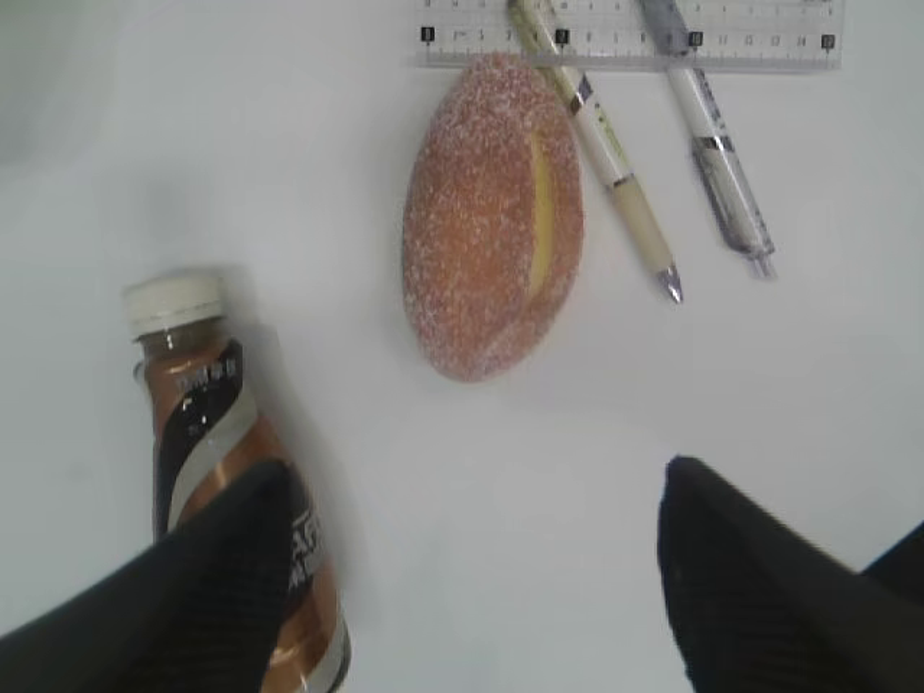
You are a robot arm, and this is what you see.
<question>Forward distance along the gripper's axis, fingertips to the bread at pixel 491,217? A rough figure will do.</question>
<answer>12 cm forward.</answer>
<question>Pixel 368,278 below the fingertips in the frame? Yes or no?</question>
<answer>No.</answer>
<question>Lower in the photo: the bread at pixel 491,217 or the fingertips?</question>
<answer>The fingertips.</answer>
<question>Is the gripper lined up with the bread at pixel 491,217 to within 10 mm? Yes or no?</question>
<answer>no</answer>
